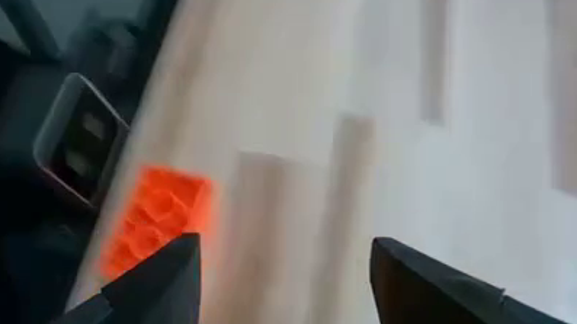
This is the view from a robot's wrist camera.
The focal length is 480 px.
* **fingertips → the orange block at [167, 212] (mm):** 84
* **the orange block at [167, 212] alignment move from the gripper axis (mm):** 40 to the left, 23 down
